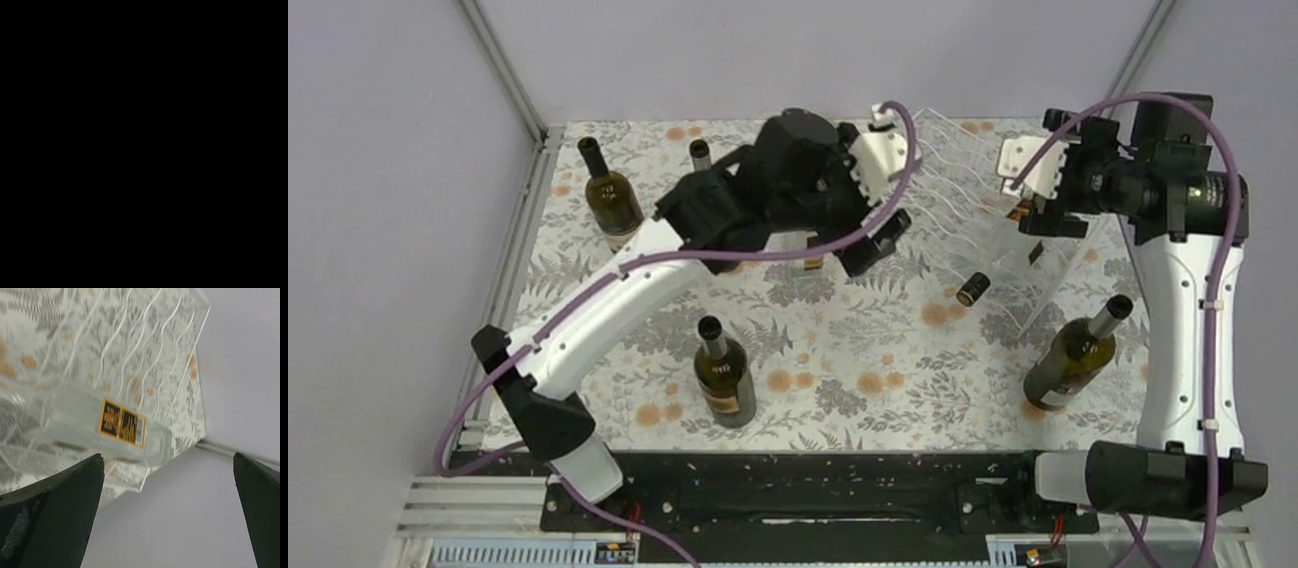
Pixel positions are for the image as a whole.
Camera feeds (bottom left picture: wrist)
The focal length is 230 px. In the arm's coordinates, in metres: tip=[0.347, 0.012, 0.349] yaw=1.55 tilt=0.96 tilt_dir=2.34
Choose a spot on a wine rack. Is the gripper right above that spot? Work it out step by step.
Wine rack: at (127, 346)
Going straight down, the gripper lands at: (76, 426)
Offset right in the picture ~ 0.207 m
Offset up in the picture ~ 0.109 m
Picture right, in the arm's axes = (cos(yaw), sin(yaw)) = (cos(1.55), sin(1.55)) = (0.021, 1.000)
Picture up, in the arm's axes = (-sin(yaw), cos(yaw)) = (-1.000, 0.021)
Move = offset right * picture right + offset up * picture up = 0.207 * (0.021, 1.000) + 0.109 * (-1.000, 0.021) = (-0.105, 0.209) m
New position = tip + move = (0.347, 0.012) + (-0.105, 0.209) = (0.242, 0.221) m
Length of the move = sqrt((-0.105)**2 + 0.209**2) = 0.234 m
Lined up (within 0.02 m)? 0.234 >= 0.02, so no
